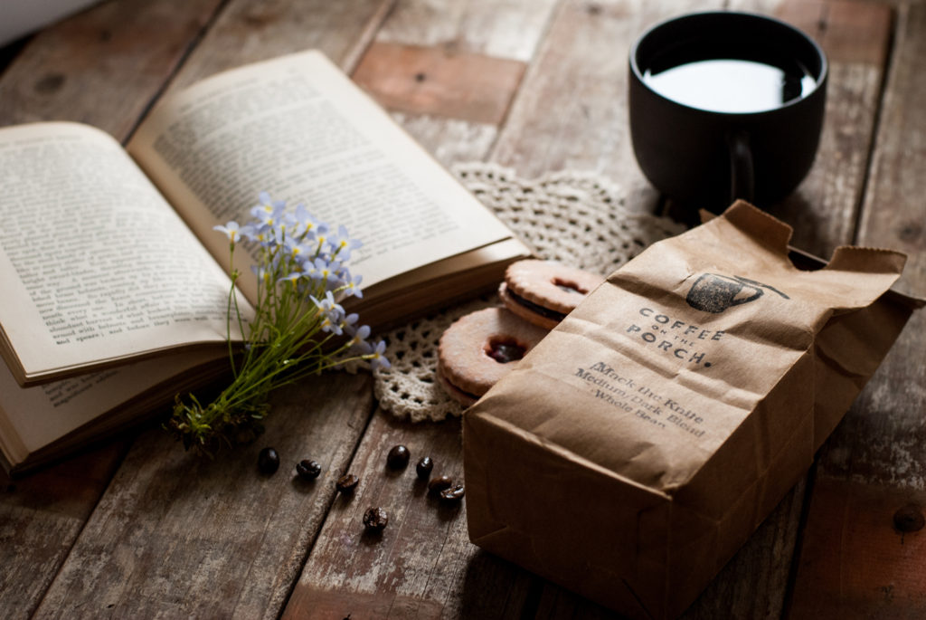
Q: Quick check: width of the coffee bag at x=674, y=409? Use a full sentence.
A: The span of the coffee bag at x=674, y=409 from edge to edge is 10.5 centimeters.
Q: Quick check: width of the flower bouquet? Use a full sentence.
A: The span of the flower bouquet from edge to edge is 7.6 centimeters.
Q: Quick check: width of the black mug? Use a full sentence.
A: The span of the black mug from edge to edge is 9.4 centimeters.
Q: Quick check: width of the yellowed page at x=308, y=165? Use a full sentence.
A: The span of the yellowed page at x=308, y=165 from edge to edge is 12.2 centimeters.
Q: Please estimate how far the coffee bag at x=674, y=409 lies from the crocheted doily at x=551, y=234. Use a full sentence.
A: The real-world distance between the coffee bag at x=674, y=409 and the crocheted doily at x=551, y=234 is approximately 20.6 centimeters.
